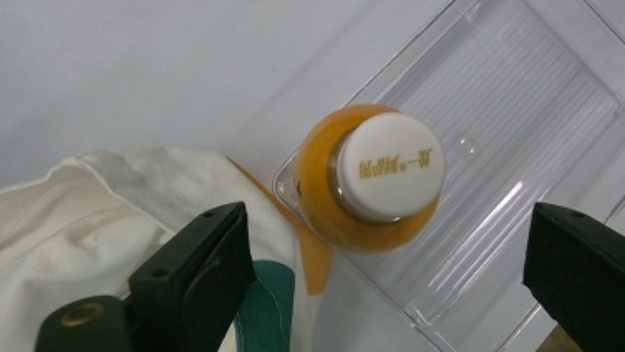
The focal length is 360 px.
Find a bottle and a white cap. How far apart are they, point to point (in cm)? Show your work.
Bottle: pixel (370, 168), depth ≈ 9.7 cm
White cap: pixel (392, 153), depth ≈ 9.8 cm
Gap across the image ≈ 0.7 cm
Depth gap = 9.8 - 9.7 = 0.1 cm
Distance = √(gap across the image² + depth gap²) = √(0.7² + 0.1²) = 0.7 cm
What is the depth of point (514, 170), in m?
0.284
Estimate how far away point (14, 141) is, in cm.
24.1
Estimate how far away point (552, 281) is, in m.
0.086
